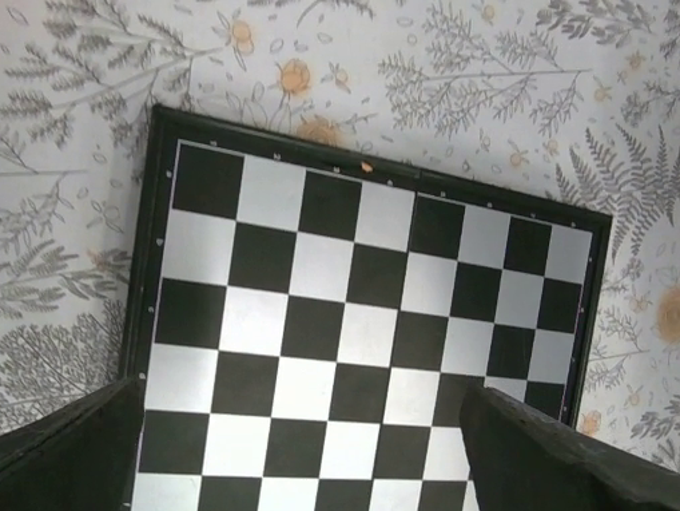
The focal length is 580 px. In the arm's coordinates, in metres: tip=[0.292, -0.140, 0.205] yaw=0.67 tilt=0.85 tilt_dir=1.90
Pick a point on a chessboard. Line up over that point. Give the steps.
Chessboard: pixel (358, 286)
Spot straight below the gripper: (189, 335)
Gap right in the picture ≈ 0.099 m
Gap up in the picture ≈ 0.027 m
Picture right, in the arm's axes = (cos(yaw), sin(yaw)) = (cos(0.67), sin(0.67)) = (0.784, 0.621)
Picture up, in the arm's axes = (-sin(yaw), cos(yaw)) = (-0.621, 0.784)
Move = gap right × picture right + gap up × picture up = 0.099 × (0.784, 0.621) + 0.027 × (-0.621, 0.784) = (0.061, 0.083) m
Target = tip + move = (0.292, -0.140) + (0.061, 0.083) = (0.353, -0.057) m
Length of the move = √(0.061² + 0.083²) = 0.103 m
Lined up before the move (within 0.02 m)? 0.103 ≥ 0.02, so no
